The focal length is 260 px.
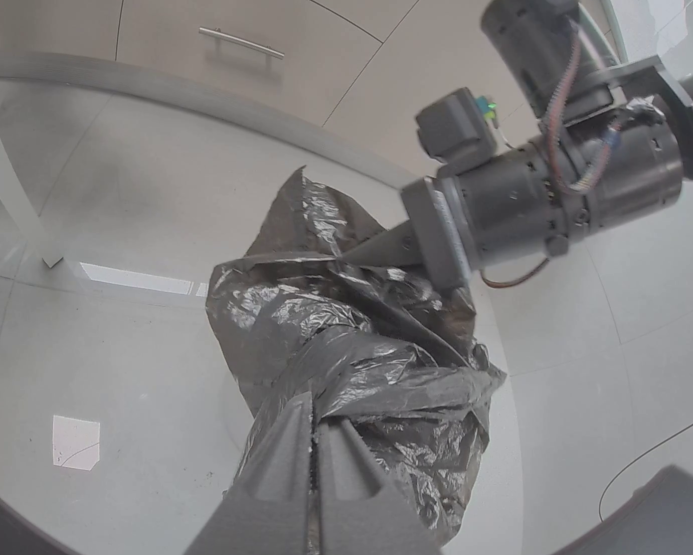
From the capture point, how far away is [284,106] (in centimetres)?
46.5

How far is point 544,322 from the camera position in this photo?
2.565ft

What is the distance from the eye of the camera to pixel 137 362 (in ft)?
0.865

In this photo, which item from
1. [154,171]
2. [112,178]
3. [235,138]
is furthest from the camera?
[235,138]

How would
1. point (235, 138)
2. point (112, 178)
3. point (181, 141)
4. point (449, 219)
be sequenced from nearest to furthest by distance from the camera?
1. point (449, 219)
2. point (112, 178)
3. point (181, 141)
4. point (235, 138)

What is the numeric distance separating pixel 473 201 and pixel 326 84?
1.548 feet

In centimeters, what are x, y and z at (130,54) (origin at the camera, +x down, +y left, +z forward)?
(-40.6, 37.5, 26.6)

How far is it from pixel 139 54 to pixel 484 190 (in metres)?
0.583

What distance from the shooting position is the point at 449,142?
0.129 meters

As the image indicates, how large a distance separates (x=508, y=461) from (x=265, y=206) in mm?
1050

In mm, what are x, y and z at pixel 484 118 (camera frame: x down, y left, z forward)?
(-83, -76, 118)

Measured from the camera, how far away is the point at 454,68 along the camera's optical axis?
42.5 centimetres

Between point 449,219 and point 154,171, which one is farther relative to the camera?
point 154,171

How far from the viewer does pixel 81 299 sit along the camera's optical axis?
23.9 cm

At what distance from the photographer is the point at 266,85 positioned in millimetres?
412

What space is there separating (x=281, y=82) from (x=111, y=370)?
22.08 inches

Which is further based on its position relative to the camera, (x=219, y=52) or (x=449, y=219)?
(x=219, y=52)

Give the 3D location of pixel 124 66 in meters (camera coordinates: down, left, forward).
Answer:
(-0.411, 0.416, 0.290)

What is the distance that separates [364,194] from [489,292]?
2.143ft

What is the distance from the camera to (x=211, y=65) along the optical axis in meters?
0.345

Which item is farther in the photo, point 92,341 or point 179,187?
point 179,187

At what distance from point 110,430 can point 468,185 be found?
0.427 meters

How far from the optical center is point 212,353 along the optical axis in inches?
13.08
